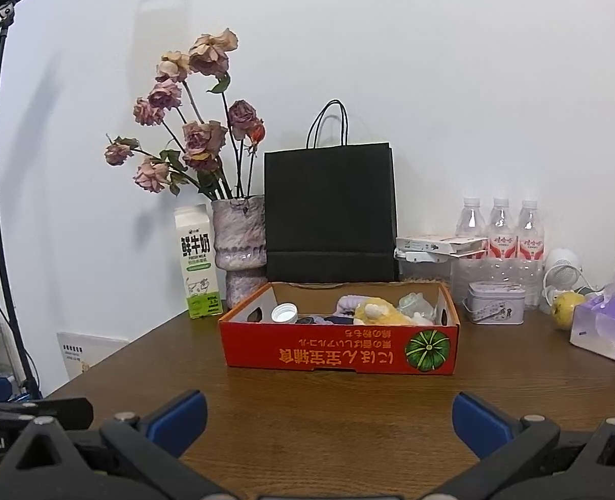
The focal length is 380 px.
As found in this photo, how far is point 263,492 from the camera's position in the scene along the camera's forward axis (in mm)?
277

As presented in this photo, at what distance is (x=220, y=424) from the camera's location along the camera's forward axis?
0.388 meters

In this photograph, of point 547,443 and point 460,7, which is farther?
point 460,7

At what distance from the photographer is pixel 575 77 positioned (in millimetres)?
613

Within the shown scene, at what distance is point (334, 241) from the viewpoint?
724mm

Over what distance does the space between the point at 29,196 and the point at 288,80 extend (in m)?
1.093

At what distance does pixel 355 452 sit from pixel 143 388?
1.068ft

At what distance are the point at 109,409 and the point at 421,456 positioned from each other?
15.54 inches

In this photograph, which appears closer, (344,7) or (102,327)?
(344,7)

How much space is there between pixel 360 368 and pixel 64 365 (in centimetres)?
133.6

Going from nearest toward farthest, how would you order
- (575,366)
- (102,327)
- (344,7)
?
(575,366)
(344,7)
(102,327)

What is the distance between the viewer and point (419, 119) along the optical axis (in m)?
0.745

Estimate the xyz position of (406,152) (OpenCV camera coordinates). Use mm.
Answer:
(205, -212, 766)

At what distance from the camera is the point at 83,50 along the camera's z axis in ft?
3.256

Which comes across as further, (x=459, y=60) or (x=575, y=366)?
(x=459, y=60)

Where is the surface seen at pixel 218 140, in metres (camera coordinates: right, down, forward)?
(-0.169, -0.210, 0.684)

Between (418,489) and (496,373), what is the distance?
0.247 meters

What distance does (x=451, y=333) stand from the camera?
44.8cm

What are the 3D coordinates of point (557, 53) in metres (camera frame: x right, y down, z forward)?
(0.534, -0.465, 0.617)

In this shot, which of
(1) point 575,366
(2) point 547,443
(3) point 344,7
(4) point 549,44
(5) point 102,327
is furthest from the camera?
(5) point 102,327

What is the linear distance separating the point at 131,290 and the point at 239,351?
690 millimetres

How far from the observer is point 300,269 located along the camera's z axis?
0.753 meters

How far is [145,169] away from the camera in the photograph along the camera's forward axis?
0.687 metres
